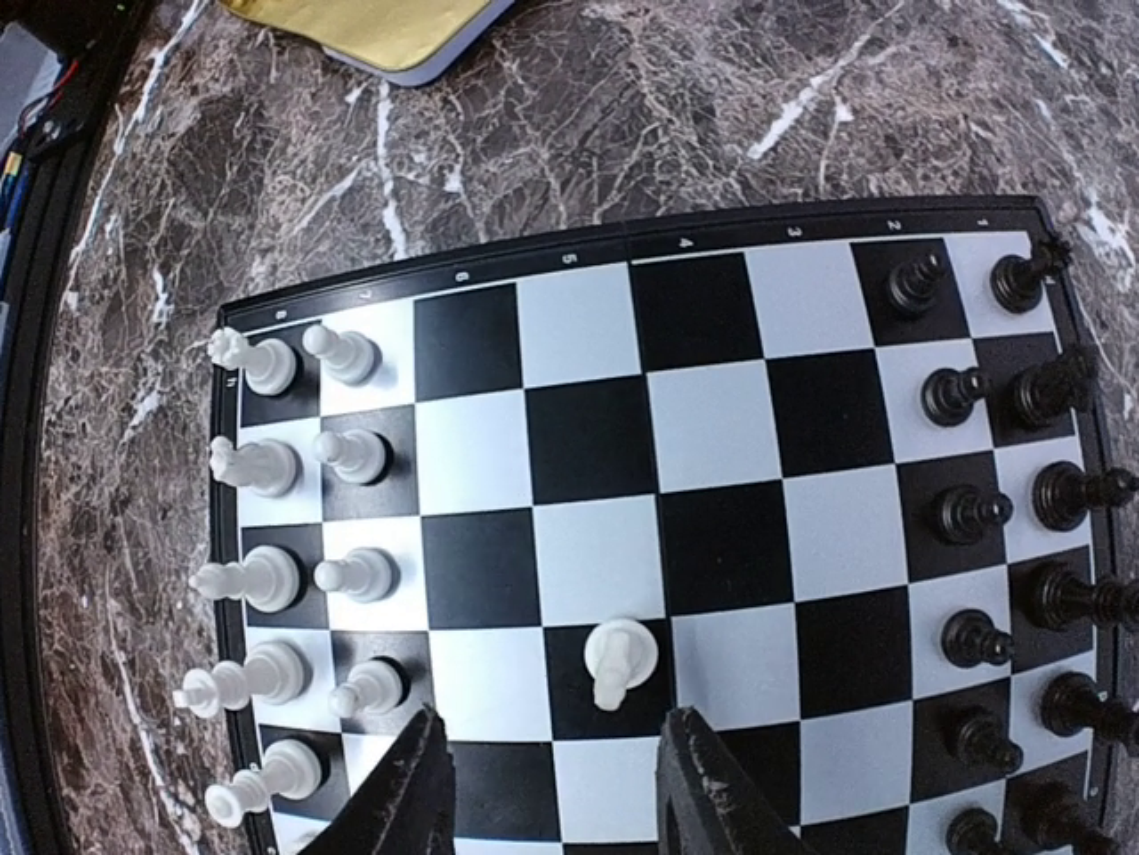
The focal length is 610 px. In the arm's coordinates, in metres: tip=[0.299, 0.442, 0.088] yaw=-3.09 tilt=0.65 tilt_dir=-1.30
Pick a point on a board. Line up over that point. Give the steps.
Board: pixel (659, 423)
Spot straight below the gripper: (587, 682)
Error right in the picture ≈ 0.018 m
Error up in the picture ≈ 0.064 m
Picture right, in the arm's axes = (cos(yaw), sin(yaw)) = (cos(-3.09), sin(-3.09)) = (-0.999, -0.052)
Picture up, in the arm's axes = (-sin(yaw), cos(yaw)) = (0.052, -0.999)
Move = error right * picture right + error up * picture up = 0.018 * (-0.999, -0.052) + 0.064 * (0.052, -0.999) = (-0.015, -0.065) m
Target = tip + move = (0.299, 0.442) + (-0.015, -0.065) = (0.284, 0.377) m
Distance to move = sqrt((-0.015)^2 + (-0.065)^2) = 0.067 m
Already lined up (within 0.02 m)? 0.067 >= 0.02, so no
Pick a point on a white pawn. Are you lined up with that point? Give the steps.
White pawn: pixel (623, 651)
Spot straight below the gripper: (587, 682)
Error right in the picture ≈ 0.009 m
Error up in the picture ≈ 0.008 m
Picture right, in the arm's axes = (cos(yaw), sin(yaw)) = (cos(-3.09), sin(-3.09)) = (-0.999, -0.052)
Picture up, in the arm's axes = (-sin(yaw), cos(yaw)) = (0.052, -0.999)
Move = error right * picture right + error up * picture up = 0.009 * (-0.999, -0.052) + 0.008 * (0.052, -0.999) = (-0.009, -0.008) m
Target = tip + move = (0.299, 0.442) + (-0.009, -0.008) = (0.290, 0.434) m
Distance to move = sqrt((-0.009)^2 + (-0.008)^2) = 0.012 m
Lined up (within 0.02 m)? 0.012 < 0.02, so yes
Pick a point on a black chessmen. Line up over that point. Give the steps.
Black chessmen: pixel (951, 392)
Spot straight below the gripper: (587, 682)
Error right in the picture ≈ 0.096 m
Error up in the picture ≈ 0.066 m
Picture right, in the arm's axes = (cos(yaw), sin(yaw)) = (cos(-3.09), sin(-3.09)) = (-0.999, -0.052)
Picture up, in the arm's axes = (-sin(yaw), cos(yaw)) = (0.052, -0.999)
Move = error right * picture right + error up * picture up = 0.096 * (-0.999, -0.052) + 0.066 * (0.052, -0.999) = (-0.092, -0.071) m
Target = tip + move = (0.299, 0.442) + (-0.092, -0.071) = (0.207, 0.371) m
Distance to move = sqrt((-0.092)^2 + (-0.071)^2) = 0.116 m
Already lined up (within 0.02 m)? 0.116 >= 0.02, so no
